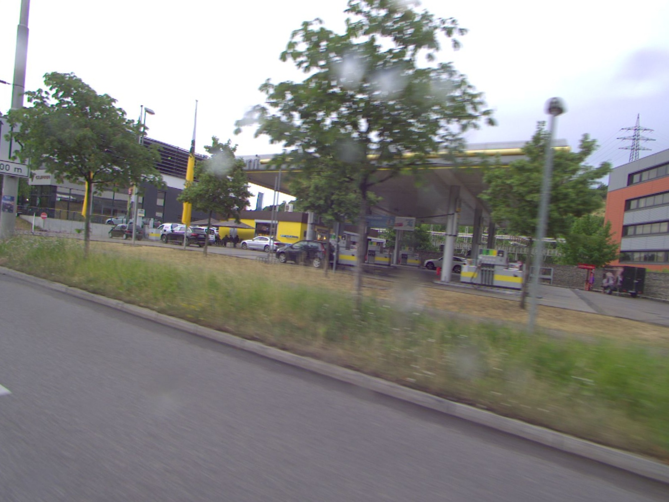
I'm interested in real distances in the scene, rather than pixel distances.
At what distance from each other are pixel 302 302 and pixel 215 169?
1364 centimetres

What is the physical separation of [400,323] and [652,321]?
1282 cm

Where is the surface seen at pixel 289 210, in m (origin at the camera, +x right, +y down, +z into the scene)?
(-5.33, -4.53, 48.47)

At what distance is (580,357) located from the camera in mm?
5664

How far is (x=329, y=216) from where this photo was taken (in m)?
15.8

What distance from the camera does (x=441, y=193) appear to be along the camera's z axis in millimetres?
25296

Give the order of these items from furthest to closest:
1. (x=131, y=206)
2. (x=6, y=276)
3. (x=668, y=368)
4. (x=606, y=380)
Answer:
1. (x=131, y=206)
2. (x=6, y=276)
3. (x=668, y=368)
4. (x=606, y=380)

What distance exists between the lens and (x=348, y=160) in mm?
6228

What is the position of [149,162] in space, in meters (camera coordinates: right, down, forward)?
(-5.41, -2.48, 12.08)

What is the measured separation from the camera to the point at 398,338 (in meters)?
6.28

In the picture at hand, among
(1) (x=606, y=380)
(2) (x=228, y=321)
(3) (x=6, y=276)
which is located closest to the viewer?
(1) (x=606, y=380)

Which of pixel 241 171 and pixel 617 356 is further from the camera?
pixel 241 171

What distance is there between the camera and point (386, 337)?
568cm

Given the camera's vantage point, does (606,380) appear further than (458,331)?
No

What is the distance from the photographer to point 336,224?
61.5ft

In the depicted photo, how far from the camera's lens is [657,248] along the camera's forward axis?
58.6 m

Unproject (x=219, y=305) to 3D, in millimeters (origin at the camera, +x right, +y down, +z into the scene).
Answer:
(-2139, 973, 7643)

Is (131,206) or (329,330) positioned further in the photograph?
(131,206)

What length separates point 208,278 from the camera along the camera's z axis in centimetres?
817

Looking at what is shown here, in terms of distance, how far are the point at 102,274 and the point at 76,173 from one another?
376 centimetres

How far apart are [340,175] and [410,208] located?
90.8 feet

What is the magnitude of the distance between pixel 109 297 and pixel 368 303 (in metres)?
5.40

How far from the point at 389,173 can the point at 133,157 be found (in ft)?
31.9
